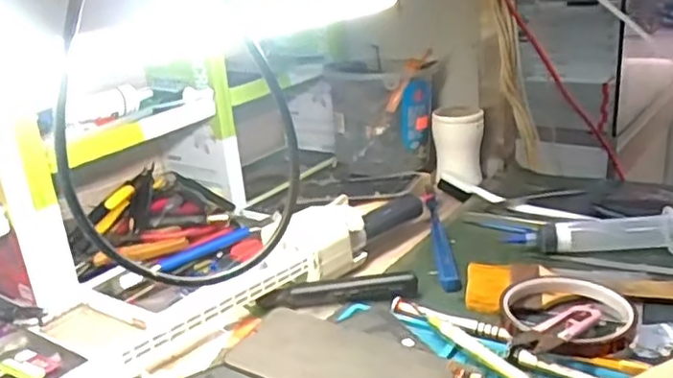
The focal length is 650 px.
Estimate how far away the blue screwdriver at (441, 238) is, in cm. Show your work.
Edges: (425, 194), (453, 292)
Real size across the view ≈ 8.9 cm
Size in pixels = sqrt((453 - 425)^2 + (292 - 194)^2) = 102 px
Depth = focal length * real size / size in pixels = 650 * 8.9 / 102 = 56.7 cm
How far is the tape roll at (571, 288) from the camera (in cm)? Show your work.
Edges: (500, 306), (637, 324)
Real size across the view ≈ 9.3 cm
Size in pixels = sqrt((637 - 500)^2 + (324 - 306)^2) = 138 px
Depth = focal length * real size / size in pixels = 650 * 9.3 / 138 = 43.8 cm
